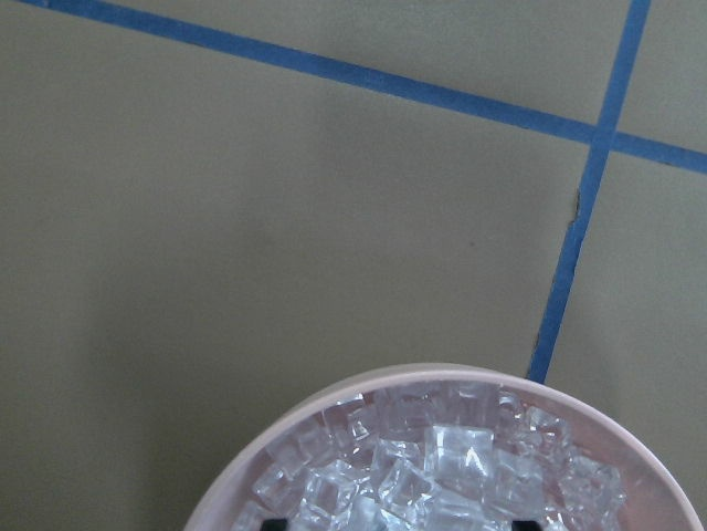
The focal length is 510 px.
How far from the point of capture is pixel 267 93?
0.852 ft

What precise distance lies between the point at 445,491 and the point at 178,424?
14.6 centimetres

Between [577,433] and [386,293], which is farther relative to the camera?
[386,293]

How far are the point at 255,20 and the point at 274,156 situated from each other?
68mm

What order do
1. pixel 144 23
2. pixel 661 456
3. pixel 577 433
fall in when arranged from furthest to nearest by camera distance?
pixel 661 456 → pixel 144 23 → pixel 577 433

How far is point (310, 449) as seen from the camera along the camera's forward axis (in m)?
0.227

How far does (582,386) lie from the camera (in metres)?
0.276

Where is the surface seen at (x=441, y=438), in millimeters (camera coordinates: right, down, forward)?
(35, 71, 207)

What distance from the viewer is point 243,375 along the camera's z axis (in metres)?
0.272

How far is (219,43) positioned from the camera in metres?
0.257

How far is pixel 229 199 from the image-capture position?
26.4 centimetres

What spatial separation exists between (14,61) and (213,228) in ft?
0.425

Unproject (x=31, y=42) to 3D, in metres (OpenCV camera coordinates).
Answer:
(-0.163, -0.111, 0.256)

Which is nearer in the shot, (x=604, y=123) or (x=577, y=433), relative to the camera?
(x=577, y=433)

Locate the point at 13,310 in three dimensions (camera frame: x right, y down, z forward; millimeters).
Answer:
(-179, 24, 268)

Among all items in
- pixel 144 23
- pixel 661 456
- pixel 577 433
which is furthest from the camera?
pixel 661 456

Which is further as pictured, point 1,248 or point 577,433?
point 1,248

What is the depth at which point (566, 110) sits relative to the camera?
262mm

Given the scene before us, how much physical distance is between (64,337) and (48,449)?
63mm

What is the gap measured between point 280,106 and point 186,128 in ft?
0.162

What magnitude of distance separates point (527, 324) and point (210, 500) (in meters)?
0.178

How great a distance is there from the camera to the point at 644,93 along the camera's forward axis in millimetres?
262

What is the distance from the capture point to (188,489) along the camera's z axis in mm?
277
